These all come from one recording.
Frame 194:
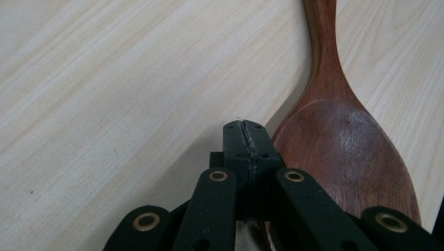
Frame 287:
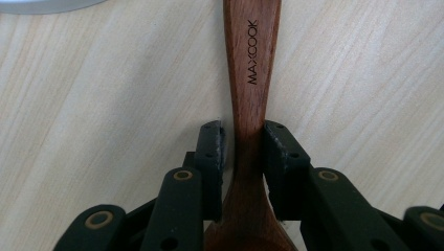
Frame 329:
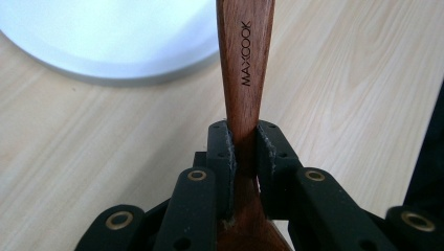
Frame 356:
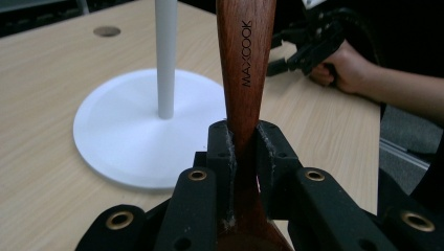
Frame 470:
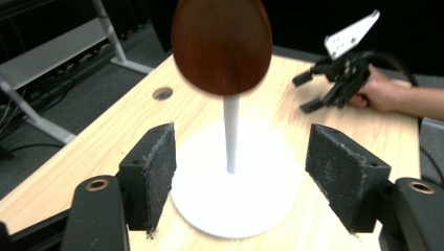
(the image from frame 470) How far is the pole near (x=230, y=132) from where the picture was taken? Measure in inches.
Close to 11.7 in.

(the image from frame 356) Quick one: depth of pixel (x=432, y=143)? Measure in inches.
Close to 56.0 in.

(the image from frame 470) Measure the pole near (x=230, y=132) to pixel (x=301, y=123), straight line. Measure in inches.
Just about 8.6 in.

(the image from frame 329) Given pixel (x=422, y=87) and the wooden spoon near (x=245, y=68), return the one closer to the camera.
The nearer one is the wooden spoon near (x=245, y=68).

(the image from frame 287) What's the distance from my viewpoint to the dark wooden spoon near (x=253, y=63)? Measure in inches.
About 3.3 in from the camera.

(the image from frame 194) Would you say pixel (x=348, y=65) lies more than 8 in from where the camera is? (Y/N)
N

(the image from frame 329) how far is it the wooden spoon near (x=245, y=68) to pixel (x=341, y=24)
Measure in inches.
approx 6.3 in

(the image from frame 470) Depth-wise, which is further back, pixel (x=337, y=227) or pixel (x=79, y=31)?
Pixel (x=79, y=31) is the farther one.

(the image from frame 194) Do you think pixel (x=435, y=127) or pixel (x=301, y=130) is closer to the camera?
Pixel (x=301, y=130) is closer to the camera.

